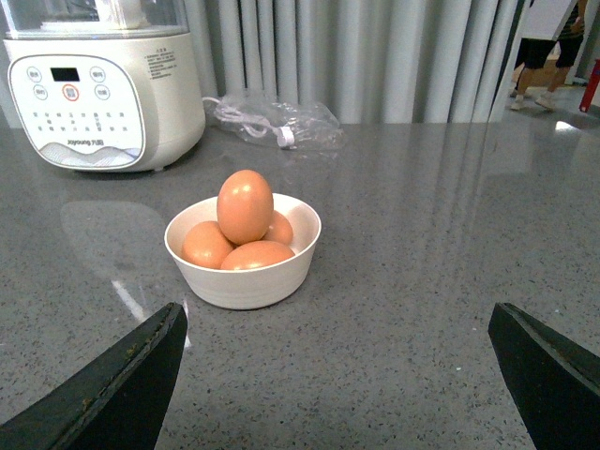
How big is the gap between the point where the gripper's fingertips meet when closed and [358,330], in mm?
162

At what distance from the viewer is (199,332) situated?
0.832 ft

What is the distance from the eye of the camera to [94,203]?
42.4 centimetres

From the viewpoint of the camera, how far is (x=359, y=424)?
196mm

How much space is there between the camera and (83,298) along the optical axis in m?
0.284

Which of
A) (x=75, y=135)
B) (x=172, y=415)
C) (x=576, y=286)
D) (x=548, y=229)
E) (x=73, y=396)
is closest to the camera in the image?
(x=73, y=396)

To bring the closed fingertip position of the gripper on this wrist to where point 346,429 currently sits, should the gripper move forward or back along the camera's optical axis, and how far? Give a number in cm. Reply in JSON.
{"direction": "forward", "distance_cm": 9.3}

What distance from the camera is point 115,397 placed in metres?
0.071

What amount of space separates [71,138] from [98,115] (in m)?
0.048

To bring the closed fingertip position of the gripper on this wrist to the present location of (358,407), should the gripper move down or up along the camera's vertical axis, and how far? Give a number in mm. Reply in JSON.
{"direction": "down", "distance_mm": 75}

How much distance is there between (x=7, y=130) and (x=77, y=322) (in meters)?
0.628

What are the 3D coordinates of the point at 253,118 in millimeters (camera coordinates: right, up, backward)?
(-77, 182, -610)

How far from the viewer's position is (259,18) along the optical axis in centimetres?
61.5

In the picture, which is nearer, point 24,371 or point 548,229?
point 24,371

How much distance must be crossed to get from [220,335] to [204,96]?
0.534 m

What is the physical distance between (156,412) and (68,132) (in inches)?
17.72

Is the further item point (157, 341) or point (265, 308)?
point (265, 308)

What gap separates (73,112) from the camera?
422 millimetres

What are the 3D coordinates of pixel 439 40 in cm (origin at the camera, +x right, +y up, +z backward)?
(24.6, 33.7, -65.9)

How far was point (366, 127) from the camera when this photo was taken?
68.0cm

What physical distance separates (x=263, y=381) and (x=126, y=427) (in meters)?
0.154

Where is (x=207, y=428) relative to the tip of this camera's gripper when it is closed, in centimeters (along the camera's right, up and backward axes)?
(-5.7, -8.3, -9.5)

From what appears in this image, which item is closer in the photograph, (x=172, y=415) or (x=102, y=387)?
(x=102, y=387)

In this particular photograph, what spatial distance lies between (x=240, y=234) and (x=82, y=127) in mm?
293

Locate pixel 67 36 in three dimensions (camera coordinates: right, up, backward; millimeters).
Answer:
(-250, 207, -395)

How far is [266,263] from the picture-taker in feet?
0.823

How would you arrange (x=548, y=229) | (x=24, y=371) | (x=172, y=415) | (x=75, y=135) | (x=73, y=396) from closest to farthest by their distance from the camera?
1. (x=73, y=396)
2. (x=172, y=415)
3. (x=24, y=371)
4. (x=548, y=229)
5. (x=75, y=135)
